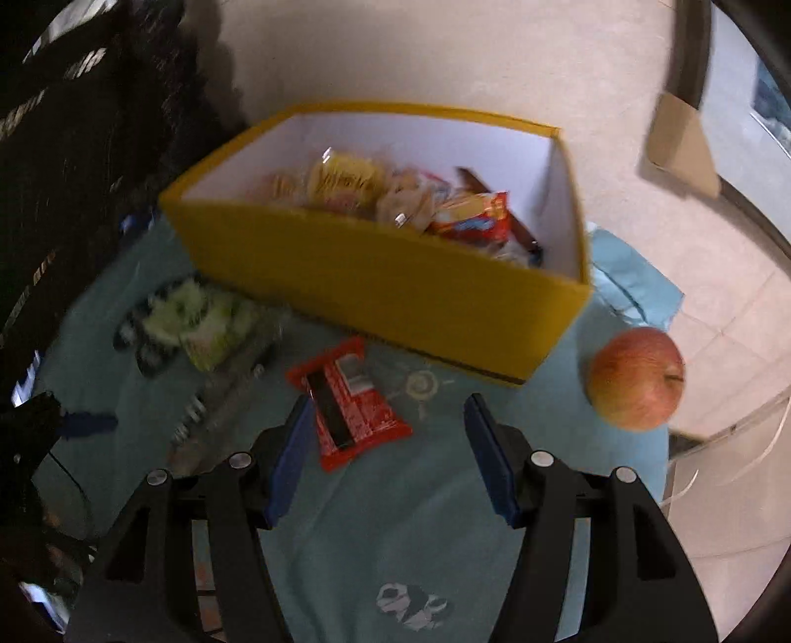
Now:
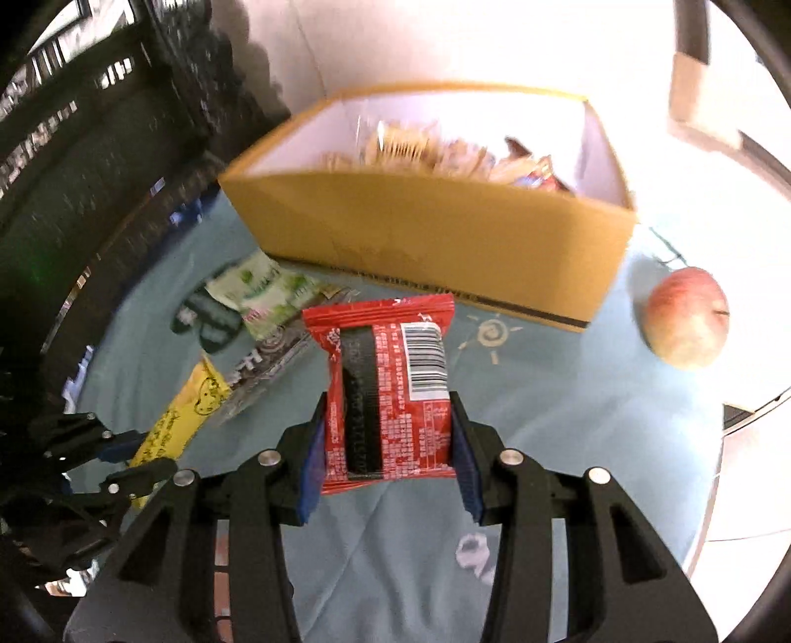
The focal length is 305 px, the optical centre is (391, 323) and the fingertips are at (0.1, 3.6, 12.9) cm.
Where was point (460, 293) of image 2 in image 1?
[391, 342]
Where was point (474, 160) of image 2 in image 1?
[421, 196]
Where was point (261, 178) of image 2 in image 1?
[194, 206]
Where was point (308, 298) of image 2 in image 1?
[248, 325]
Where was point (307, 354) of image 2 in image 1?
[246, 400]
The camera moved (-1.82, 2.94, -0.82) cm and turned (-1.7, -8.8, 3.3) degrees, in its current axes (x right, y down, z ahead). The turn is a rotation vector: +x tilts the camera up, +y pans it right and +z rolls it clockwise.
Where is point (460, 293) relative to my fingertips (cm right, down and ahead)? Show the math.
Same point in image 1: (391, 342)
Lens distortion: small
Corrected for the turn = (391, 342) rotated by (1.7, 8.8, -3.3) degrees = (439, 332)
Disparity in y = 332 − 293 = 39 px
Pixels from centre = 332 − 323 = 9 px
Depth = (focal length × move down − pixels from centre × move ahead) / disparity = (305 × 2.94 − 9 × (-0.82)) / 39 = (896.7 − (-7.38)) / 39 = 904.08 / 39 = 23.2 cm
Right of the camera = (x − centre x) × depth / focal length = (460 − 391) × 23.2 / 305 = 5.2 cm
Down from the camera = (y − centre y) × depth / focal length = (293 − 323) × 23.2 / 305 = -2.3 cm
From the fingertips = (right, down, depth) − fingertips = (5.2, -2.3, 23.2) − (0.1, 3.6, 12.9) = (5.1, -5.9, 10.3) cm
Would the fingertips close on that exact spot? no
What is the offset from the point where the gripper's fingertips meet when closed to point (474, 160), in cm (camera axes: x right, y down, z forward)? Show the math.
Same point in image 1: (421, 196)
Lens distortion: too large to triangulate
Depth by eye ≈ 23.4 cm
Right of the camera ≈ 7.3 cm
Down from the camera ≈ -14.4 cm
From the fingertips = (right, down, depth) − fingertips = (7.3, -14.4, 23.4) − (0.1, 3.6, 12.9) = (7.2, -18.0, 10.5) cm
Would the fingertips close on that exact spot? no
